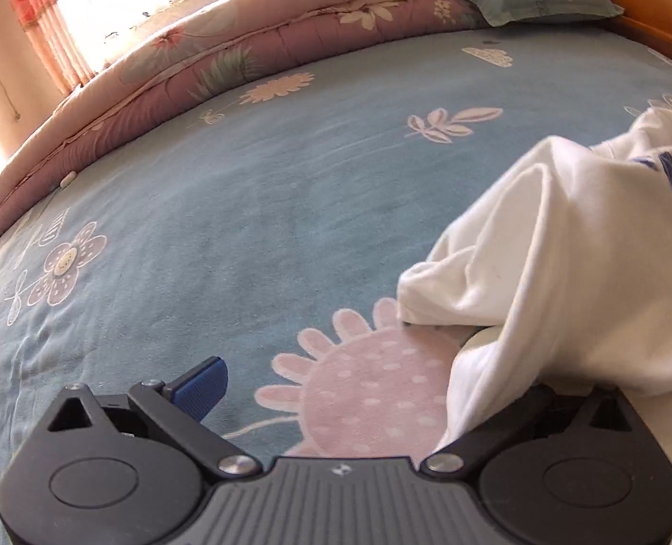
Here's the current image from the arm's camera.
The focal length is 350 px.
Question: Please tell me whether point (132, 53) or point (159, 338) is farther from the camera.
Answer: Point (132, 53).

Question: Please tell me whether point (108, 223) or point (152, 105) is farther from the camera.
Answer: Point (152, 105).

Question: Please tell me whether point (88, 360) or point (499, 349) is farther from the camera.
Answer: Point (88, 360).

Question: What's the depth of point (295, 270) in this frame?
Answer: 0.271m.

